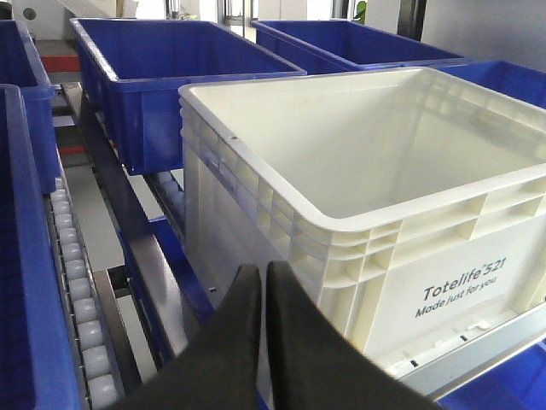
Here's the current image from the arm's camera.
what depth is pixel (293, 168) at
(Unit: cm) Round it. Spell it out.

Fifty-seven centimetres.

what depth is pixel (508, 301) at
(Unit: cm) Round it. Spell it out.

Forty-seven centimetres.

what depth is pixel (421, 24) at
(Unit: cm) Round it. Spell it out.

One hundred eleven centimetres.

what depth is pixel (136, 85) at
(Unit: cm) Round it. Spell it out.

Sixty-one centimetres.

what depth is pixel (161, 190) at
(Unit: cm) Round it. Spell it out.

Sixty-nine centimetres.

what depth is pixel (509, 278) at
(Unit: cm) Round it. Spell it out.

Forty-four centimetres.

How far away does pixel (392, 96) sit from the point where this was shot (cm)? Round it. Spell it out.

Fifty-nine centimetres.

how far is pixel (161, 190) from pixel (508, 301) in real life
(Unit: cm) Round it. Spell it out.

Fifty centimetres.

